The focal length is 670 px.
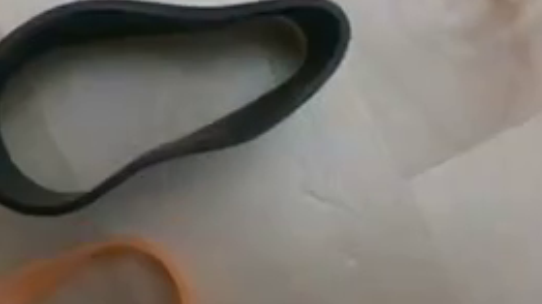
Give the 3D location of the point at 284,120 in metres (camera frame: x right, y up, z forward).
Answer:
(0.002, 0.005, 0.108)

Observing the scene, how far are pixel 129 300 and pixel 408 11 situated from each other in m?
0.06

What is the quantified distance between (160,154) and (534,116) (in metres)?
0.06

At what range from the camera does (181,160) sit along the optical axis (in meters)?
0.10

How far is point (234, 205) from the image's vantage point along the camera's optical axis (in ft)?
0.35

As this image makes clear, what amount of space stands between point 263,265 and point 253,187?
0.01m

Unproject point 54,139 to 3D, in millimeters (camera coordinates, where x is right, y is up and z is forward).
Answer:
(-33, 2, 101)

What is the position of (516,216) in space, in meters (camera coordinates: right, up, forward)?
(0.038, -0.011, 0.114)

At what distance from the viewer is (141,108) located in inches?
4.09

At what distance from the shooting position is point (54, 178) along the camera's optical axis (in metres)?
0.10

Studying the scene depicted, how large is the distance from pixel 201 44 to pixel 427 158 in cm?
4.0

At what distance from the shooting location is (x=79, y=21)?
96mm

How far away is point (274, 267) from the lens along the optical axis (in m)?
0.11

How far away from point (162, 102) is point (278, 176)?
2.1 cm

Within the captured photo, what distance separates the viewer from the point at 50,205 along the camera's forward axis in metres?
0.10

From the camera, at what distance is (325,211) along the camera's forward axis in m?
0.11

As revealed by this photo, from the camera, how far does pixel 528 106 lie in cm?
11.5

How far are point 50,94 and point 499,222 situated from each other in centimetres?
7.4
